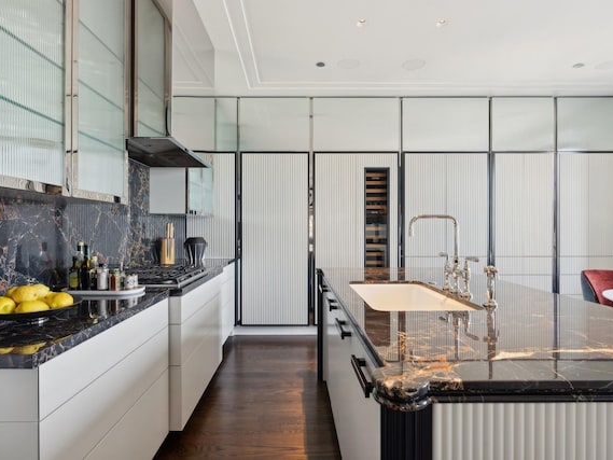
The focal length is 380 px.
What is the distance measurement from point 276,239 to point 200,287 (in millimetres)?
1970

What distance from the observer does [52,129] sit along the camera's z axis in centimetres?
147

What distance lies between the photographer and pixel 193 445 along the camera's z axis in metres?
2.07

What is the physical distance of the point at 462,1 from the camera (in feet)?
9.03

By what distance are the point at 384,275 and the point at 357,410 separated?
1.41 m

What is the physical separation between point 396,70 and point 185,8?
89.2 inches

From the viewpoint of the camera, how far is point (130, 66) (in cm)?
216

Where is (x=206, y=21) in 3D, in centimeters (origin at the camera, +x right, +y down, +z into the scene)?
(-76, -159, 284)

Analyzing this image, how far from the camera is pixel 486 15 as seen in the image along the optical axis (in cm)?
294

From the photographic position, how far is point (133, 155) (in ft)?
8.91

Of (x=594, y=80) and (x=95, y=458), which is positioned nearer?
(x=95, y=458)

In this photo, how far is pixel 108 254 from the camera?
240 cm

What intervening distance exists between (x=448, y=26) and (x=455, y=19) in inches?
3.4

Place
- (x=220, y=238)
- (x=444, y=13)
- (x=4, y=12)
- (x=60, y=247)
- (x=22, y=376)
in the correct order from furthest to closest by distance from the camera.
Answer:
(x=220, y=238) → (x=444, y=13) → (x=60, y=247) → (x=4, y=12) → (x=22, y=376)

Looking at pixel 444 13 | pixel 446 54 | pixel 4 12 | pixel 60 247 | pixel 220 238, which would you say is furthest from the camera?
pixel 220 238

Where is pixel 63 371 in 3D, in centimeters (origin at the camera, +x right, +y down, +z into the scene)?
(-71, 41, 108)

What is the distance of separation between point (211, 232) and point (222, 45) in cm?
197

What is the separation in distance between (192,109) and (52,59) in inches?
54.2

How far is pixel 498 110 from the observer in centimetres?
443

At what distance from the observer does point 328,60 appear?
12.0 ft

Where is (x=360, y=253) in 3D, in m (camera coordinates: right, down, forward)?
(0.62, 0.27, 4.34)

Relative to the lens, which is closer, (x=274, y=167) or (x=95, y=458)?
(x=95, y=458)

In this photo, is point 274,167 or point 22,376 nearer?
point 22,376
